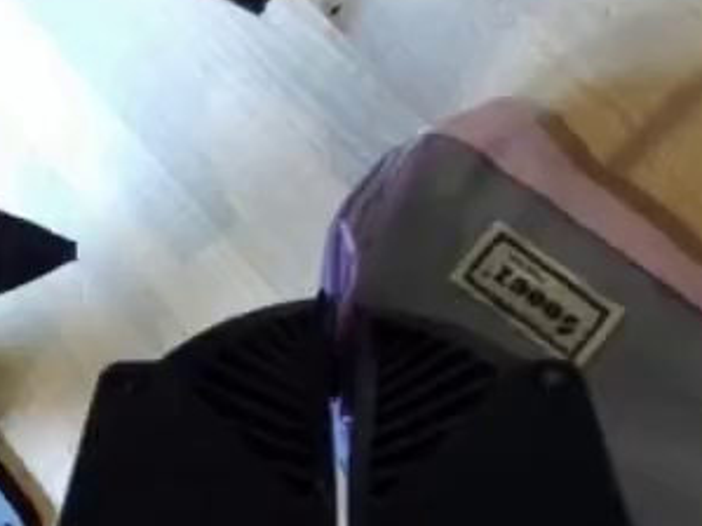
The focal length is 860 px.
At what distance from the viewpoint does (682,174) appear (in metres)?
0.249

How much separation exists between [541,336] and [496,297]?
0.015 metres

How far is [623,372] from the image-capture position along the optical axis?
8.86 inches

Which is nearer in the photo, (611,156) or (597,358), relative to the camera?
(597,358)

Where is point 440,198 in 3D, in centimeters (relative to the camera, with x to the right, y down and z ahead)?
(2.4, -1.7, 22.9)

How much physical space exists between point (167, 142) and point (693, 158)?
196mm

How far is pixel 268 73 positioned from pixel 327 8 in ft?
0.109

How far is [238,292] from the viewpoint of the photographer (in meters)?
0.337

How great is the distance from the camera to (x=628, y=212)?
0.241 metres

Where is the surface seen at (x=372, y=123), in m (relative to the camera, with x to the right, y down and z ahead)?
(0.007, -0.048, 0.295)

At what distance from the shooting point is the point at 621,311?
0.744ft

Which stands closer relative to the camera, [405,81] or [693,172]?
[693,172]

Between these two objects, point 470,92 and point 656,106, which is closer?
point 656,106

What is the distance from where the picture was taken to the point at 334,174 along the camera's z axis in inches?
12.03

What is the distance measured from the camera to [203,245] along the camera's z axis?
0.341 metres

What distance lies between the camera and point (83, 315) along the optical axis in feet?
1.257

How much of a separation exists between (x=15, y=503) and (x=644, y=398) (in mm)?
326

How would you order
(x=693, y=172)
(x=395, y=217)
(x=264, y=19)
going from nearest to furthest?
(x=395, y=217) < (x=693, y=172) < (x=264, y=19)

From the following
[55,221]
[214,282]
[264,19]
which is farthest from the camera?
[55,221]

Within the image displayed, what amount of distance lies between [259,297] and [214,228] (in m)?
0.032

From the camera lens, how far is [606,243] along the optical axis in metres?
0.231

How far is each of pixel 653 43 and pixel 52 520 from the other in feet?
1.144

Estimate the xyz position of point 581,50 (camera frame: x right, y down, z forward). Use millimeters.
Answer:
(68, -63, 256)
